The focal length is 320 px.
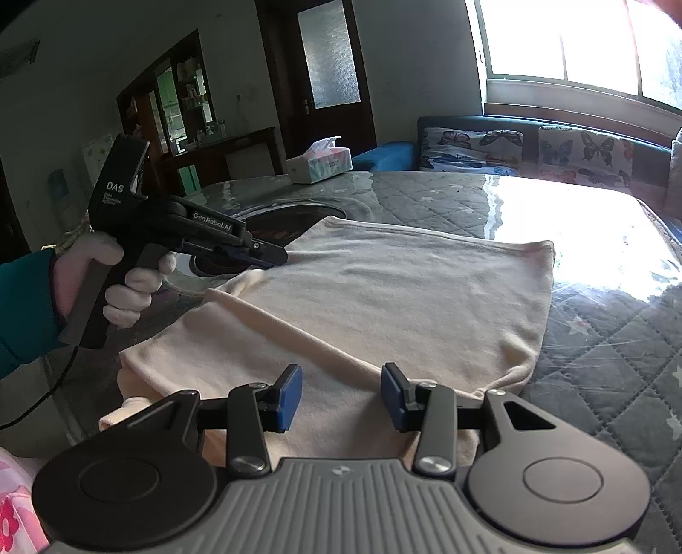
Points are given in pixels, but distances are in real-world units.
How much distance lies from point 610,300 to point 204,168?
349.6 cm

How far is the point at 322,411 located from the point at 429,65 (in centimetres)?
219.5

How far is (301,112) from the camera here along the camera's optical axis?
246.0 cm

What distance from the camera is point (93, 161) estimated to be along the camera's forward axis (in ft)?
9.74

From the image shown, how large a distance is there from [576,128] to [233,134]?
2767 millimetres

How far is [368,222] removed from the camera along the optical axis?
417mm

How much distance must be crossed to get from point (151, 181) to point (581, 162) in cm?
492.7

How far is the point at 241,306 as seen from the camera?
235mm

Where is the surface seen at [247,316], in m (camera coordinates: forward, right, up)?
(0.229, -0.070, -0.016)

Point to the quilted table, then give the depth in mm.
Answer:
(596, 362), 159 mm

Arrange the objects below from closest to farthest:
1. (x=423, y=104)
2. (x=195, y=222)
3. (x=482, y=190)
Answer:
(x=195, y=222), (x=482, y=190), (x=423, y=104)

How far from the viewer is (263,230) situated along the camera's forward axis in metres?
0.47

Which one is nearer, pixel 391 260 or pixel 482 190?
pixel 391 260

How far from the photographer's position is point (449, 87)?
1633 millimetres

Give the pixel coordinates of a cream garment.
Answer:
[384,298]

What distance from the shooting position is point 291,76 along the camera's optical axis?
7.464 feet

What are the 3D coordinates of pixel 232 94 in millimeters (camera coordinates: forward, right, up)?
(2402, -1019, 1877)

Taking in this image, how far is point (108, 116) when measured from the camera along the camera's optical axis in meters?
3.18

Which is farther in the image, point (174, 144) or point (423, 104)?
point (174, 144)
